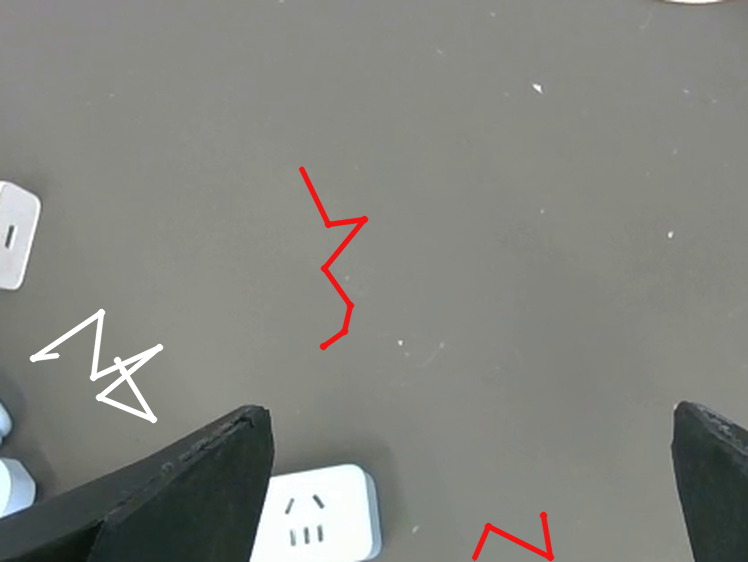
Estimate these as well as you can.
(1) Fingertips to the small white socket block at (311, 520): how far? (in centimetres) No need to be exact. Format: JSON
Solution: {"result_cm": 19}
